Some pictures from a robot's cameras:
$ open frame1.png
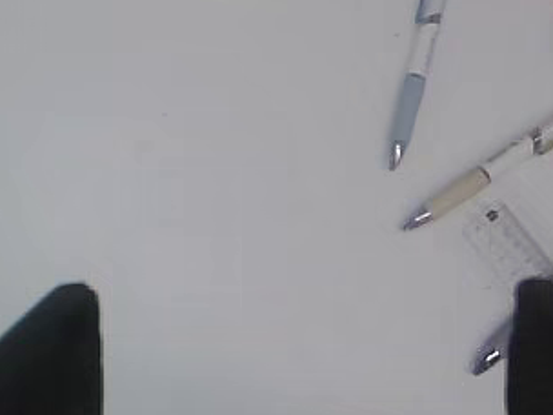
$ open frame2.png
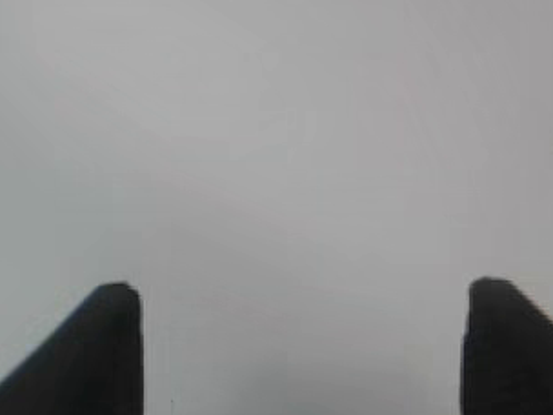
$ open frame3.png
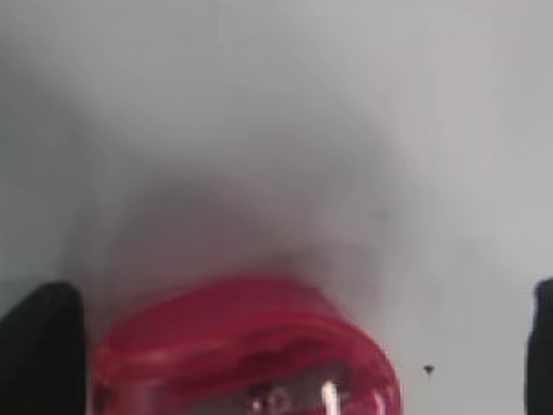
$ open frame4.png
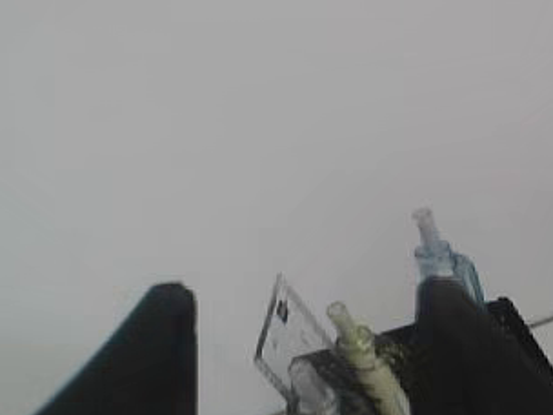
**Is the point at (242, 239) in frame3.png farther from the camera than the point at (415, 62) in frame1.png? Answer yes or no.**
no

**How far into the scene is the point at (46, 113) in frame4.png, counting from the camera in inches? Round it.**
19 inches

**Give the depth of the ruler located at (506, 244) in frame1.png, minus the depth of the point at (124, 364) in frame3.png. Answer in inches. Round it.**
15 inches

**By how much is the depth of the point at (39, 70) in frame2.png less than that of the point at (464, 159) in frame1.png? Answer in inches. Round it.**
5 inches

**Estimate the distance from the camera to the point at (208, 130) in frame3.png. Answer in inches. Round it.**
5 inches

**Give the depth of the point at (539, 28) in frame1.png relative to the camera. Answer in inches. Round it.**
20 inches

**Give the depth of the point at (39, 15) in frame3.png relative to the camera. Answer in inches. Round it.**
4 inches

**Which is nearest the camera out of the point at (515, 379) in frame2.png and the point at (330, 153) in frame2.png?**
the point at (515, 379) in frame2.png

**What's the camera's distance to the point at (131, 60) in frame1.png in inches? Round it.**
20 inches

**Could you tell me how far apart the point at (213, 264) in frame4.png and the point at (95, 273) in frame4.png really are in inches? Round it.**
2 inches

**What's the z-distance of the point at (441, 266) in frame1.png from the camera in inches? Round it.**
19 inches

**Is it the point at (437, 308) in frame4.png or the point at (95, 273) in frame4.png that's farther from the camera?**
the point at (95, 273) in frame4.png

